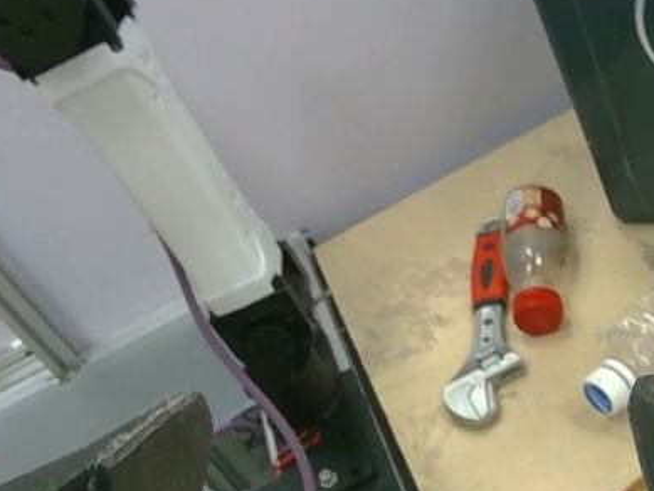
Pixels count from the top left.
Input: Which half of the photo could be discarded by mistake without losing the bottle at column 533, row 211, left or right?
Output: Left.
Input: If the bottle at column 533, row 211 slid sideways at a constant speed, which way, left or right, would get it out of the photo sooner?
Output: Right.
